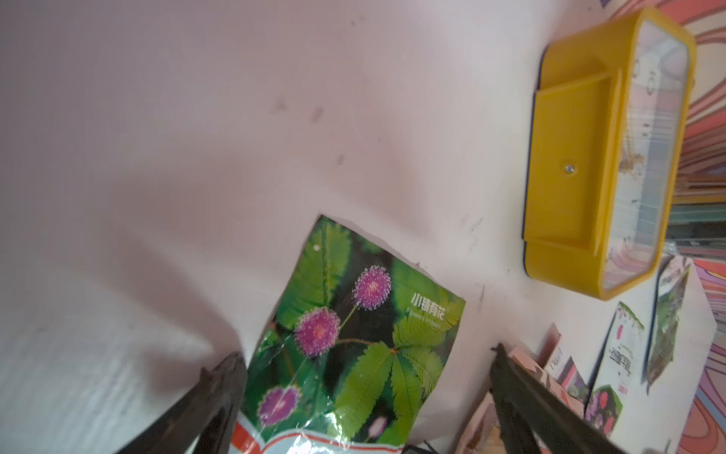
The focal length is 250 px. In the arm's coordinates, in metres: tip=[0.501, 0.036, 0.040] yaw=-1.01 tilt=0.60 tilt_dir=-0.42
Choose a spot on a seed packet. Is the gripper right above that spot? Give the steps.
Seed packet: at (346, 364)
Spot straight below the gripper: (339, 336)
Offset right in the image ≈ 0.003 m
Offset up in the image ≈ -0.015 m
Image right, in the arm's axes = (cos(yaw), sin(yaw)) = (cos(-1.01), sin(-1.01)) = (0.532, -0.847)
Image up, in the arm's axes = (-sin(yaw), cos(yaw)) = (0.847, 0.532)
Move = offset right * image right + offset up * image up = 0.003 * (0.532, -0.847) + (-0.015) * (0.847, 0.532) = (-0.011, -0.011) m
Goal = tip + move = (0.501, 0.036) + (-0.011, -0.011) = (0.490, 0.025) m
Length of the move = sqrt((-0.011)^2 + (-0.011)^2) = 0.016 m
Lined up (within 0.02 m)? 0.016 < 0.02, so yes
